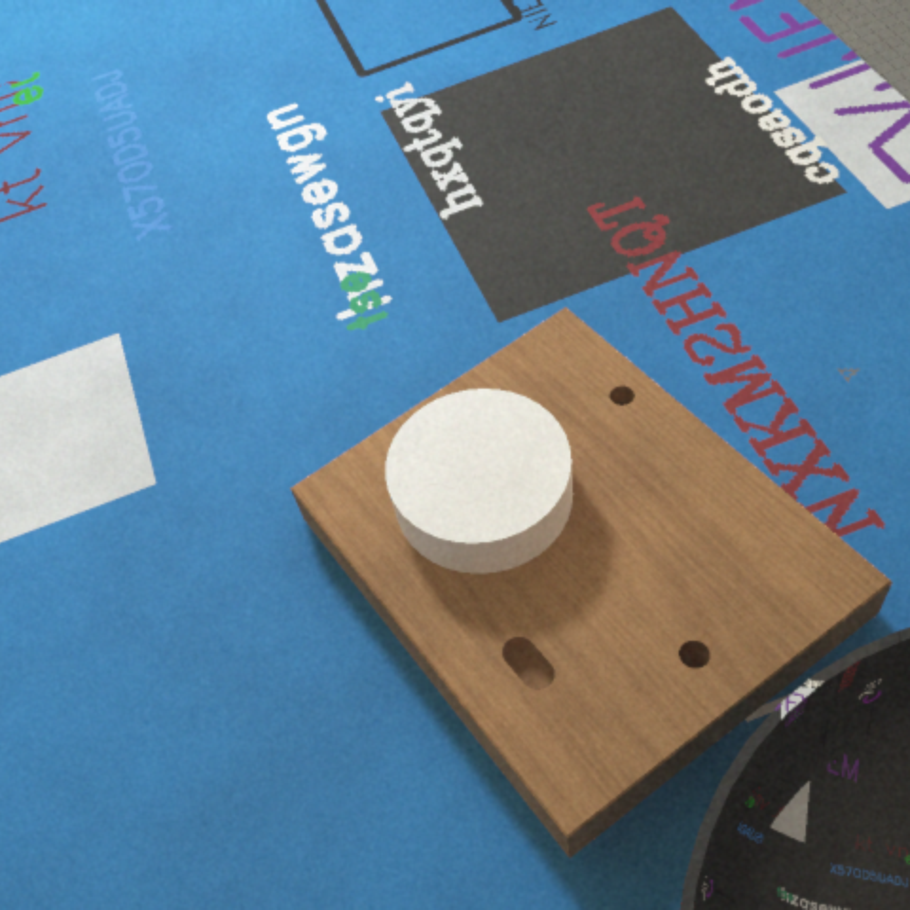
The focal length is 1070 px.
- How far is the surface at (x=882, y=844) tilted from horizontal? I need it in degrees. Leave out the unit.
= 0
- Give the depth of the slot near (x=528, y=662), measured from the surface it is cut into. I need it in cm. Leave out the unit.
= 0.6
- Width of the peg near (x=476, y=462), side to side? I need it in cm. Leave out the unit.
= 4.7
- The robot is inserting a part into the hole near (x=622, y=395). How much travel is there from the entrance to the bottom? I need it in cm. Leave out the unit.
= 0.7
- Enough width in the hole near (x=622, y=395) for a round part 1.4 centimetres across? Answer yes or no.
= No
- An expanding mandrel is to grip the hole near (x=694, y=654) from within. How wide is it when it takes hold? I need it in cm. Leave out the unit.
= 0.7
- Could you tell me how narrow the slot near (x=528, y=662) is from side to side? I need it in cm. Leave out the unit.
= 0.8
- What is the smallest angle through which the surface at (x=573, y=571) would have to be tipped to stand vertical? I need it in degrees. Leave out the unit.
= 90
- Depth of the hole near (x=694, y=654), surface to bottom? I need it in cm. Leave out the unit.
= 1.2
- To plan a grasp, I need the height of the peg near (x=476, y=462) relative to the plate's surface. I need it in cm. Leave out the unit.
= 1.6
